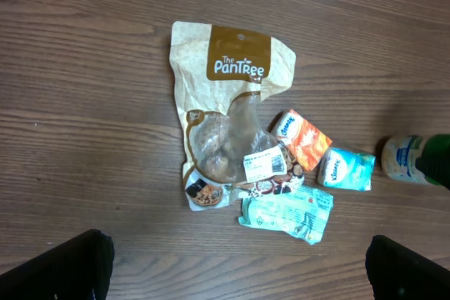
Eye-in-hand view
If the robot grabbed at the view's centre and missed the teal tissue pack seen at (346, 169), which way should the next attempt move, right or left?
Answer:
Right.
Working right-to-left across the frame, which of the teal tissue pack seen at (346, 169) and the brown pouch seen at (228, 92) gets handled last, the brown pouch seen at (228, 92) or the teal tissue pack seen at (346, 169)?
Answer:
The brown pouch.
Which way should a wrist camera swing, left or right, to re-center its view from the brown pouch seen at (228, 92) to the bottle seen at (402, 157)?
Answer:
Right.
Suppose the camera faces due south. Is the orange packet seen at (302, 141) on the east or west side of the bottle seen at (402, 157)?
Answer:
East.
